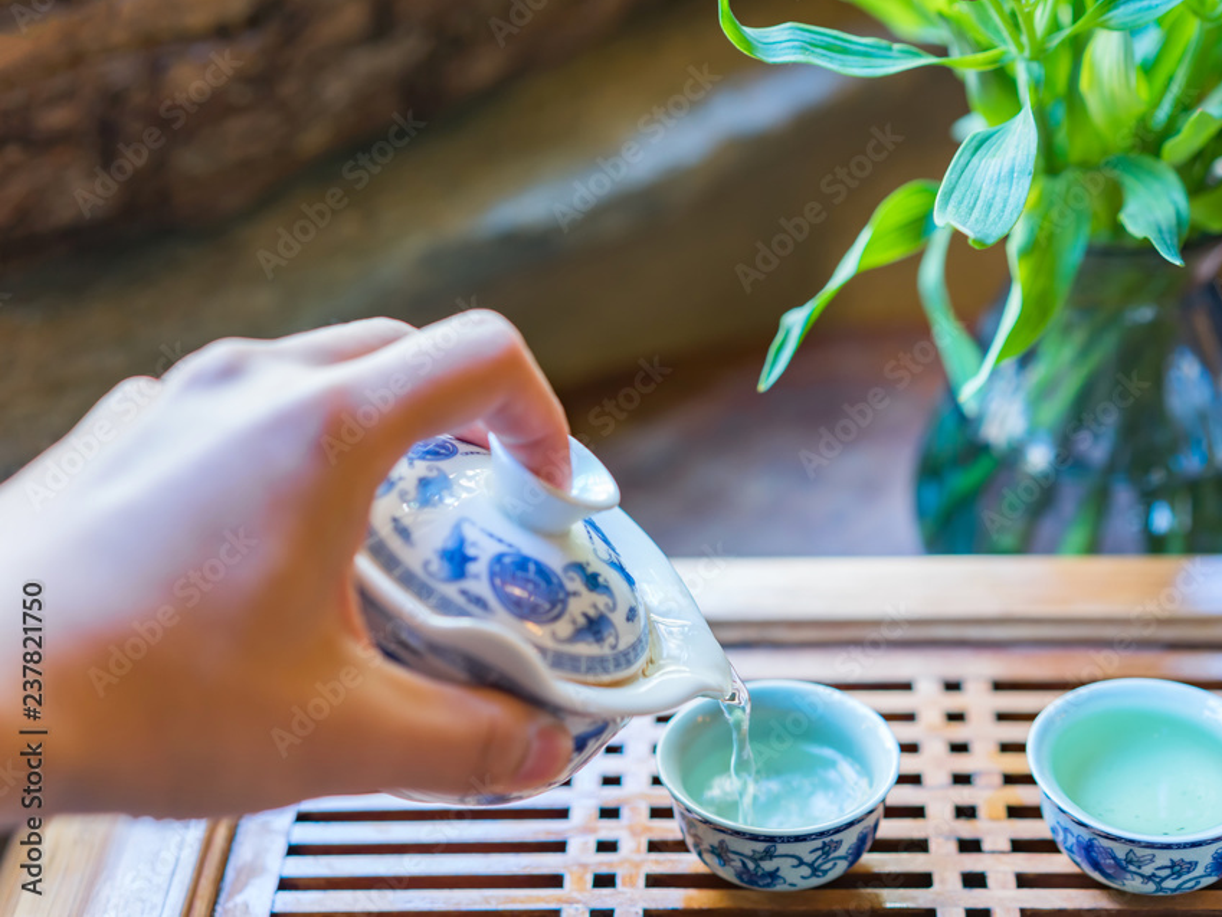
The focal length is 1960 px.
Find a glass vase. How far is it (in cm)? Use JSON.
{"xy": [1116, 429], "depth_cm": 68.7}
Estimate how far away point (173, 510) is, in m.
0.438
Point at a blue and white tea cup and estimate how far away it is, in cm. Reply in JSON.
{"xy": [1134, 845], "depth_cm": 53.9}
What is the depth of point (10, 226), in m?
0.814
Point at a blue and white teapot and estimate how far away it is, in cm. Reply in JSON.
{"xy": [531, 593], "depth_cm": 47.7}
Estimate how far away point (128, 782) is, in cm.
44.0
